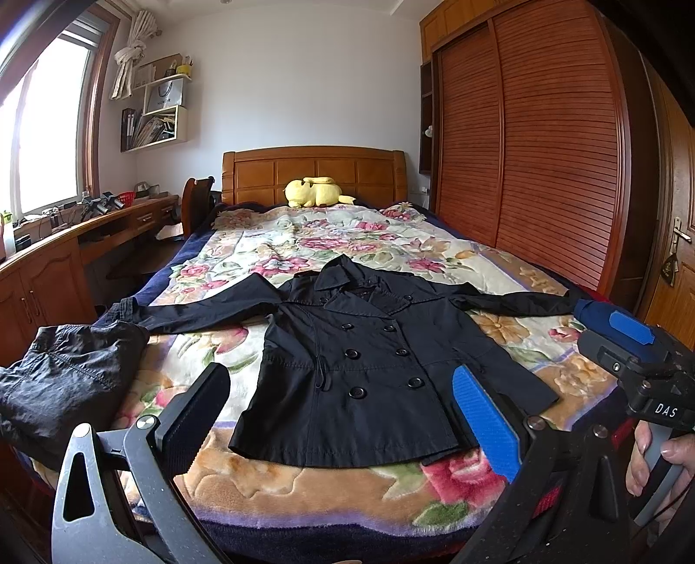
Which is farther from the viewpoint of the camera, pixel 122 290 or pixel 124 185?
pixel 124 185

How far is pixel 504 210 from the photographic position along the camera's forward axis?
105.5 cm

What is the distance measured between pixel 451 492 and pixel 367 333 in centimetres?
34.1

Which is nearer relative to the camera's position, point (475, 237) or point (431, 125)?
point (475, 237)

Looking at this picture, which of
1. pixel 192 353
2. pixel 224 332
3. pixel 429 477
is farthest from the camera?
pixel 224 332

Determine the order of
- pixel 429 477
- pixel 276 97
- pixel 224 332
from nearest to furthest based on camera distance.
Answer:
pixel 429 477, pixel 224 332, pixel 276 97

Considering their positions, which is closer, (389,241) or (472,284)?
(472,284)

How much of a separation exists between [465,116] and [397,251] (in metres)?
1.036

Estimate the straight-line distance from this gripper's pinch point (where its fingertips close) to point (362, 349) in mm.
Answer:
345

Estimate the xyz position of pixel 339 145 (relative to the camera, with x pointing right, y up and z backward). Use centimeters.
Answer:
(-1.8, 109.5, -180.7)

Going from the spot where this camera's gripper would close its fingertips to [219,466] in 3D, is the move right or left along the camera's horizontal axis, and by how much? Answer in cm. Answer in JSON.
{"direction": "left", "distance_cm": 13.3}

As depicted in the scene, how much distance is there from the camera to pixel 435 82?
4.432ft

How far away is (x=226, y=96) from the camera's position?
149.5 cm

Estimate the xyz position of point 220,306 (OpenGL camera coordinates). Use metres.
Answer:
(-0.281, -0.034, -0.577)

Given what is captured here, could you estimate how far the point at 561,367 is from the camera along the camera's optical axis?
394 millimetres

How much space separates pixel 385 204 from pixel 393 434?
1837 mm

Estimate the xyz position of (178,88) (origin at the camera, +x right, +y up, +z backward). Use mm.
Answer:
(-1188, 1480, -1249)

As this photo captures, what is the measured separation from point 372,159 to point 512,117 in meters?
1.144

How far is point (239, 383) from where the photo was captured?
15.27 inches

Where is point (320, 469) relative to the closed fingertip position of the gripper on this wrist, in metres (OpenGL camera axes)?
(-0.023, -0.162, -0.118)

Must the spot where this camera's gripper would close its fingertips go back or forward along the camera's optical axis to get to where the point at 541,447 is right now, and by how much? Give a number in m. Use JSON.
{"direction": "back", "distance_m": 0.081}

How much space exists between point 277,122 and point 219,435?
2021 millimetres

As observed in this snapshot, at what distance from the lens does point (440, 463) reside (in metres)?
0.245

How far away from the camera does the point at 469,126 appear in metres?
1.201

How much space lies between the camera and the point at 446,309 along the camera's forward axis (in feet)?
1.935

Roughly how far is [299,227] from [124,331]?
1.110 m

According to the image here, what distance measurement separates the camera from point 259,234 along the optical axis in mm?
1271
